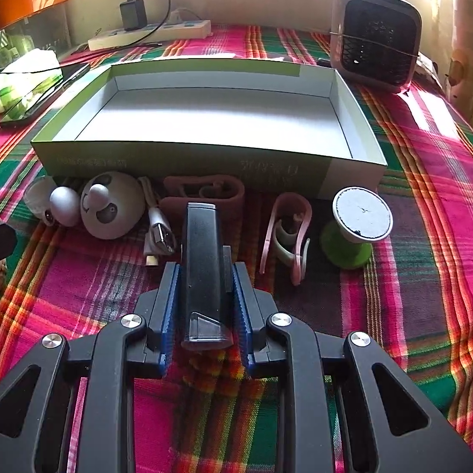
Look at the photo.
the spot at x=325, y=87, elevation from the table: 0.7 inches.
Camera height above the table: 4.9 inches.
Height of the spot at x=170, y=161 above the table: 0.9 inches.
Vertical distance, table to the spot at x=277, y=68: 1.2 inches.
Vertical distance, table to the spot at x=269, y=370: 1.6 inches.
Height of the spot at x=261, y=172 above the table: 0.8 inches.
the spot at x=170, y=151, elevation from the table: 1.2 inches.
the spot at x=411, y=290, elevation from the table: 0.0 inches.
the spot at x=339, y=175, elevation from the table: 1.0 inches.
